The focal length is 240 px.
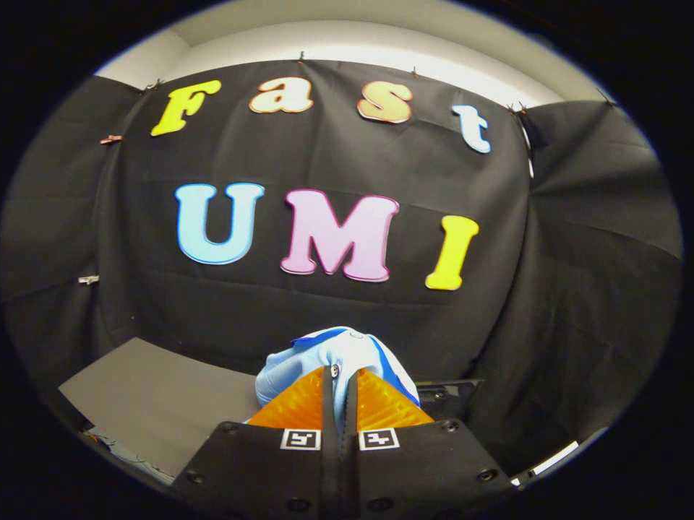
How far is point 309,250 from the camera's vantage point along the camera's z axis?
761mm

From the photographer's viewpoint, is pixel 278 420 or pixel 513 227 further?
pixel 513 227

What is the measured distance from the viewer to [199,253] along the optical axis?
0.73 metres

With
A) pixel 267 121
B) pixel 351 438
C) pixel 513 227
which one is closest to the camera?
pixel 351 438

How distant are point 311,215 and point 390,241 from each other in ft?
0.90

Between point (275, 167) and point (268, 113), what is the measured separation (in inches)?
10.40

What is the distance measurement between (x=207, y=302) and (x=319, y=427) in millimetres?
873

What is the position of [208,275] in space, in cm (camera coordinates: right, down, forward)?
(-49.7, 5.9, 74.9)

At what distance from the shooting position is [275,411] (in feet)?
0.25

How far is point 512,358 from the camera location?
72.3 cm

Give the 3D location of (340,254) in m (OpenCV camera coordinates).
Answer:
(-0.020, -0.020, 0.768)

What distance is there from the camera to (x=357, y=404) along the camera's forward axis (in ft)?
0.28

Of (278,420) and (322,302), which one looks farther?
(322,302)

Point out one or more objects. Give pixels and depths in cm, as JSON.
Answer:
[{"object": "black cloth wall", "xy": [323, 303], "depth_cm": 79.2}]

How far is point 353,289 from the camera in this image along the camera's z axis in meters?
0.79

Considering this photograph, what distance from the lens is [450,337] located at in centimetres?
84.3

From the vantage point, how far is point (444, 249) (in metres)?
0.79

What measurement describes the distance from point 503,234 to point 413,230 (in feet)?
1.33
